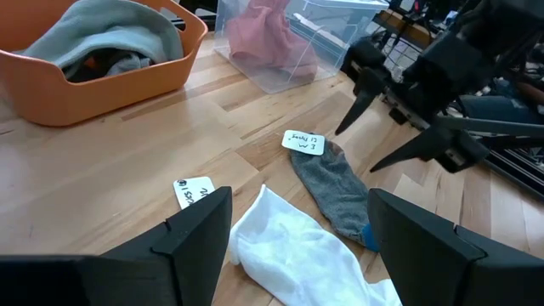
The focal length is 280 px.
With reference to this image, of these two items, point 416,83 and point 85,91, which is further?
point 416,83

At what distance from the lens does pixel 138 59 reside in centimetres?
27.5

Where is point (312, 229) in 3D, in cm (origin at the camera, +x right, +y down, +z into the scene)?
(3.6, 6.9, 25.7)

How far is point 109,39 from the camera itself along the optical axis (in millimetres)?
254

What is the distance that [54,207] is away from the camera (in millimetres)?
206

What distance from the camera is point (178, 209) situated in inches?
9.45

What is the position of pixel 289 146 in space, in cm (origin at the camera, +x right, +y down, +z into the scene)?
(1.9, -1.0, 33.6)

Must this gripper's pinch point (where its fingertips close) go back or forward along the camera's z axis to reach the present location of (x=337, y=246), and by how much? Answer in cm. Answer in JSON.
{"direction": "forward", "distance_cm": 13.8}

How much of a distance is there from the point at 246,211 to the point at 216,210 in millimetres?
182

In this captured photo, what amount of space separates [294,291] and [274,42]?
30.8 cm

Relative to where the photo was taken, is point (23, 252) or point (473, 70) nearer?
point (23, 252)

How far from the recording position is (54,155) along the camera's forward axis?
0.23 m

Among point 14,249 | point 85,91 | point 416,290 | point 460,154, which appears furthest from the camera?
point 460,154

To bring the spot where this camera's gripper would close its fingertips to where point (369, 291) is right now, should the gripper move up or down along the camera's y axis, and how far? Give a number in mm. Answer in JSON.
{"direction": "down", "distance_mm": 94}

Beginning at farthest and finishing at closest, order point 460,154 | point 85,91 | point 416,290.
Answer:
1. point 460,154
2. point 85,91
3. point 416,290

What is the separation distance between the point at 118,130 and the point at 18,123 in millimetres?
79

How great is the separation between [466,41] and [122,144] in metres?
0.35

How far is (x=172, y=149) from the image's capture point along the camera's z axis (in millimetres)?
285

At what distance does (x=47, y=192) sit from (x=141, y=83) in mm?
136

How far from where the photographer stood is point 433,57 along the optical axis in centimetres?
26.0

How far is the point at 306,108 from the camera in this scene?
1.425 ft

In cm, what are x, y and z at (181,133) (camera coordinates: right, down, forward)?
(-10.3, -2.4, 30.5)

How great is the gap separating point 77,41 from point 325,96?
0.36m

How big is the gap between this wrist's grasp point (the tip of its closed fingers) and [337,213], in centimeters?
19.7

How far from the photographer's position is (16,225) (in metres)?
0.19

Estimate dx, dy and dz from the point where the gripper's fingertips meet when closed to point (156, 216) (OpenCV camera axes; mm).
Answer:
(-108, 32, 119)

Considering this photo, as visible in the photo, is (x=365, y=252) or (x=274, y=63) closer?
(x=365, y=252)
